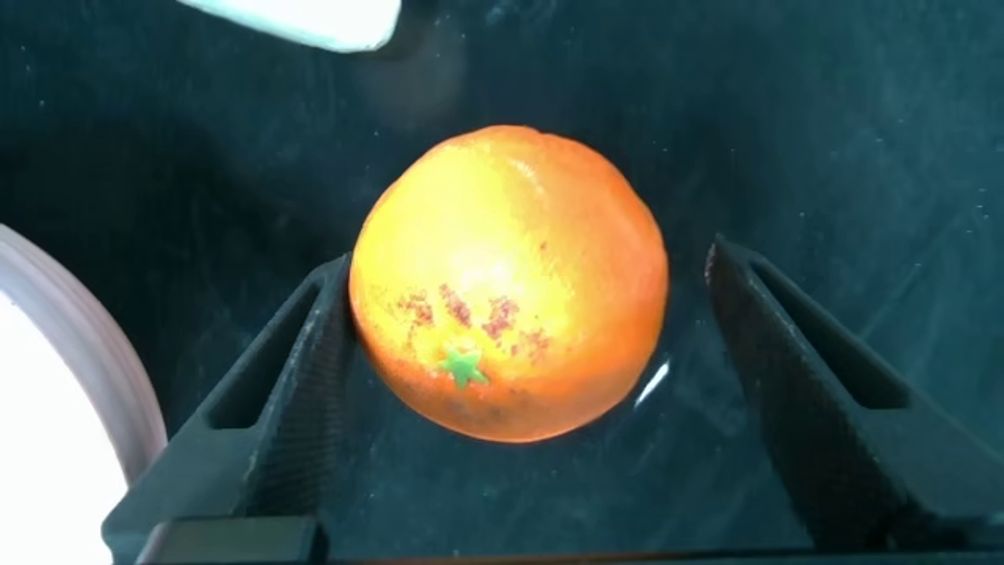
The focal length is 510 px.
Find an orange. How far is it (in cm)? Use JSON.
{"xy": [510, 272], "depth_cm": 7.7}
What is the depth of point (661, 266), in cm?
9.0
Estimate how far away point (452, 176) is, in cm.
8.6
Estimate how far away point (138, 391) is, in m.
0.094
